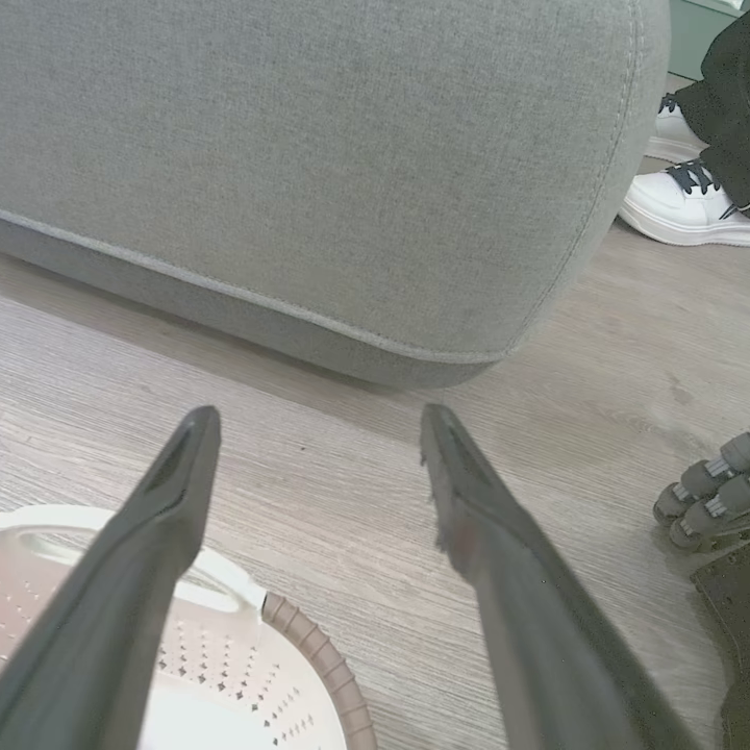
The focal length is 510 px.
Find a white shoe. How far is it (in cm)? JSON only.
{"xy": [678, 209], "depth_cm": 69.9}
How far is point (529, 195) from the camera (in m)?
0.26
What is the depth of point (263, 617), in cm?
19.4
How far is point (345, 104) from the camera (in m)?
0.24
